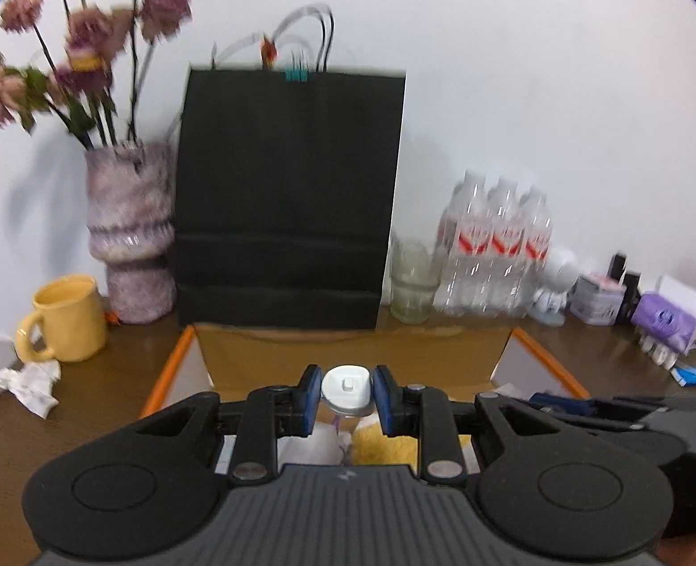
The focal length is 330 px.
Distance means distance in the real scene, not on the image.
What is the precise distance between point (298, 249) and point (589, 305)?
1.853ft

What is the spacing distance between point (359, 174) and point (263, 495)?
350mm

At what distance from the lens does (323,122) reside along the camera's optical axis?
34.1cm

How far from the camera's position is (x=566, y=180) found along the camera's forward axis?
0.508 metres

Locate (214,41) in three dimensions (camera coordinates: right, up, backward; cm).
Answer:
(-19.6, 35.7, -36.8)

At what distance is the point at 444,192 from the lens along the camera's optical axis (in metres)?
0.499

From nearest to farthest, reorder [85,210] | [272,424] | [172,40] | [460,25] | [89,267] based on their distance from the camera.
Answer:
[272,424] < [172,40] < [460,25] < [85,210] < [89,267]

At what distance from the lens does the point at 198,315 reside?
1.284 feet

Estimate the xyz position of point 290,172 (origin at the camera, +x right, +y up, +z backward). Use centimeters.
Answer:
(-6.5, 12.3, -35.5)

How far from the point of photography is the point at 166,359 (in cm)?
33.9

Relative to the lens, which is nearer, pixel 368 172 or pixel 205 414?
pixel 205 414

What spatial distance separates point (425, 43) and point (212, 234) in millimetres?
415

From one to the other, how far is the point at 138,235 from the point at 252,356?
0.721 ft

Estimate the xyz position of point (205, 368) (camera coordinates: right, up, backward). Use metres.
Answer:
(-0.137, -0.081, -0.291)

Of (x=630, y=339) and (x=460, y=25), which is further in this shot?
(x=630, y=339)

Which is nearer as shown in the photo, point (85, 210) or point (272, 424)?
point (272, 424)

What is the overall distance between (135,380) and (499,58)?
68.5 centimetres

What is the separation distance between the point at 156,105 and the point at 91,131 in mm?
122

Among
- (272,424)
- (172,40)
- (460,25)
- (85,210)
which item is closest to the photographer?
(272,424)

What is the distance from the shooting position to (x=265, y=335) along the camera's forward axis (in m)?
0.294

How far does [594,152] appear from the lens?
48.9cm

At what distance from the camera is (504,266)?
49.9 centimetres

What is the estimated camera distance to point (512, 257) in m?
0.491
